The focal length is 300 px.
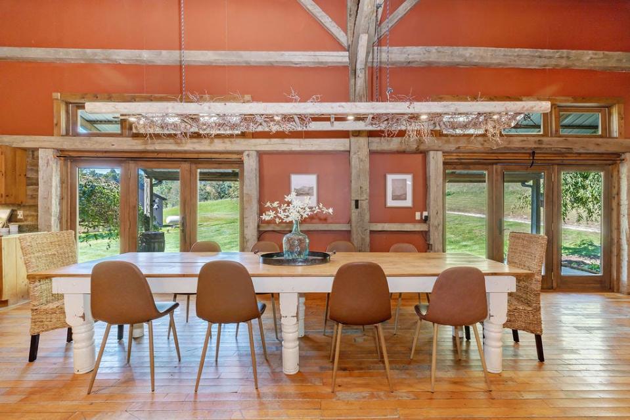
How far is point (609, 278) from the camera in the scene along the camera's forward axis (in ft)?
16.3

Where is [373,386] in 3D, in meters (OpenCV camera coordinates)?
(0.44, 1.33, 2.27)

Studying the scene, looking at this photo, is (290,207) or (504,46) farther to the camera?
(504,46)

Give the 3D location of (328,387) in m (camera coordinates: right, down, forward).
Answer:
(0.10, 1.34, 2.25)

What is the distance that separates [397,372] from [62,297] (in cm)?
323

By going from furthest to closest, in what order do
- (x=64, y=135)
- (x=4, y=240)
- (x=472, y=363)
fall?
(x=64, y=135)
(x=4, y=240)
(x=472, y=363)

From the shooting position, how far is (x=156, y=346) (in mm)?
2945

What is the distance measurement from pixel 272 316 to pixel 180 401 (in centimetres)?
171

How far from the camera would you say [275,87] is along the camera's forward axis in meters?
4.80

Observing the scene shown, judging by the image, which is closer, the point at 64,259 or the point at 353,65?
the point at 64,259

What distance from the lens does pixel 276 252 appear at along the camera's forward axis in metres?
3.60

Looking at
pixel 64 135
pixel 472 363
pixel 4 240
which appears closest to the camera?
pixel 472 363

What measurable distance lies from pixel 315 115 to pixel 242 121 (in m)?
0.84

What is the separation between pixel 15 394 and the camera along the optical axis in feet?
7.23

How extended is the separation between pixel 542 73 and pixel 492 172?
1.75 m

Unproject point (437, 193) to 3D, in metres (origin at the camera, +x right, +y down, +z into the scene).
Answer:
(1.95, -0.26, 4.75)

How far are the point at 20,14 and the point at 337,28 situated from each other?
194 inches

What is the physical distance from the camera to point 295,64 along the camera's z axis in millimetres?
4762

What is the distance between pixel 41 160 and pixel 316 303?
470 cm

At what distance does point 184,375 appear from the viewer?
7.99 feet

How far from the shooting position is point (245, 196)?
4730 millimetres

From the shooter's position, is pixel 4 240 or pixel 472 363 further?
pixel 4 240

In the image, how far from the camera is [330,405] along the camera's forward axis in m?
2.05
